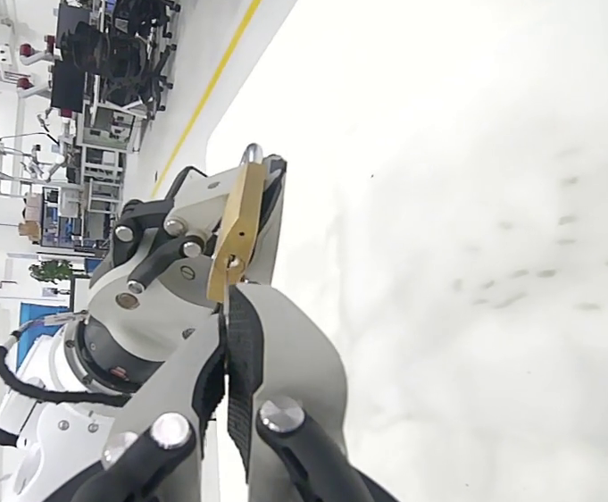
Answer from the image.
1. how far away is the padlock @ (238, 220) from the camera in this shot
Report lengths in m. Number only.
0.159
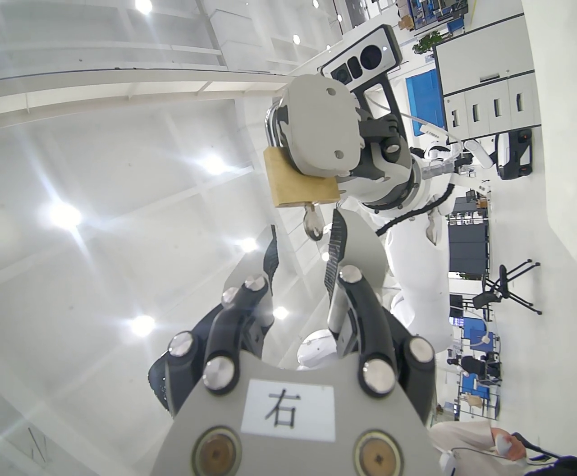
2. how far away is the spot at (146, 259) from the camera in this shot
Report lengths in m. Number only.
2.487
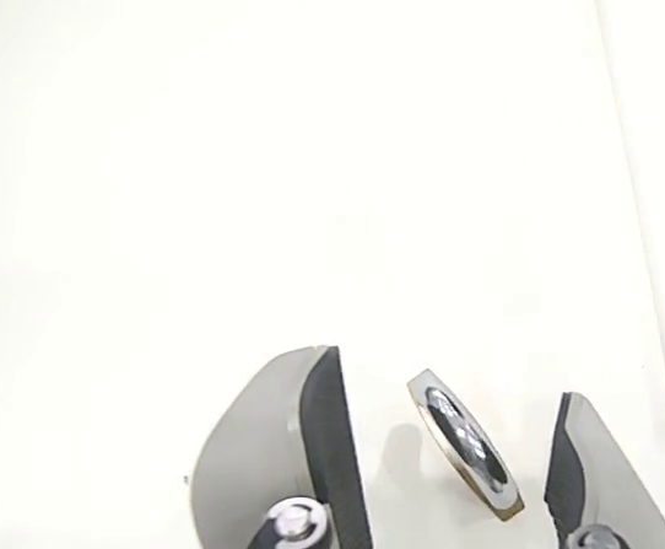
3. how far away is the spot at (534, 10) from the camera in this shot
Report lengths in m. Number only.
0.207
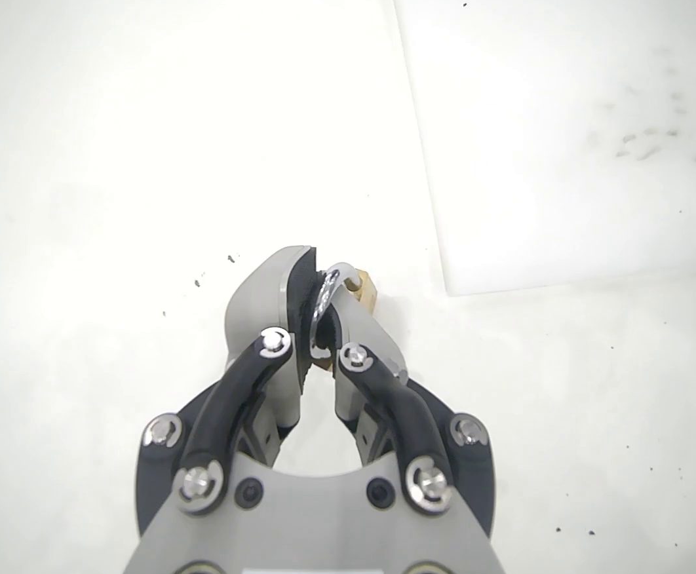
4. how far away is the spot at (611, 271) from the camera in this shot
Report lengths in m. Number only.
0.171
